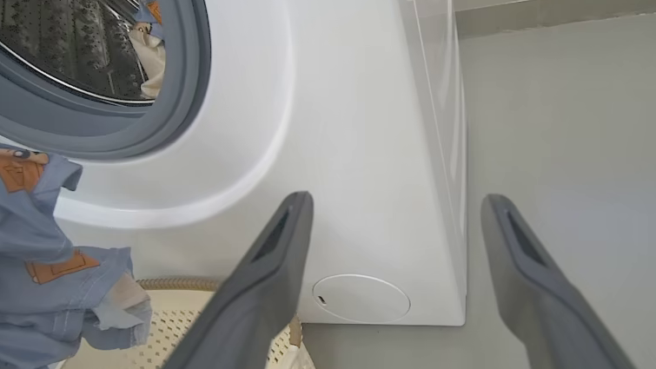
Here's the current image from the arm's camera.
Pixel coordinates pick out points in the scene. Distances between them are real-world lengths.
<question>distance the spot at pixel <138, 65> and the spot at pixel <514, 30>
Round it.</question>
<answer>around 77 cm</answer>
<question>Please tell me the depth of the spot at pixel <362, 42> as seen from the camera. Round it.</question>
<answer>around 25 cm</answer>
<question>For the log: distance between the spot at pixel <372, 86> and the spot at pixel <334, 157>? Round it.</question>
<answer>around 7 cm</answer>
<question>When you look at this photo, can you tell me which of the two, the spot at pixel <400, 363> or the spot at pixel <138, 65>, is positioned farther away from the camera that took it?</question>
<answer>the spot at pixel <138, 65></answer>
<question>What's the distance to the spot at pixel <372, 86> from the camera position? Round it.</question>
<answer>around 28 cm</answer>
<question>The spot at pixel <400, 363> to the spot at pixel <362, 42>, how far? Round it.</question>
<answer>around 39 cm</answer>
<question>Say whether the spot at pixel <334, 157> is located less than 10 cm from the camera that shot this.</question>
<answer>no</answer>
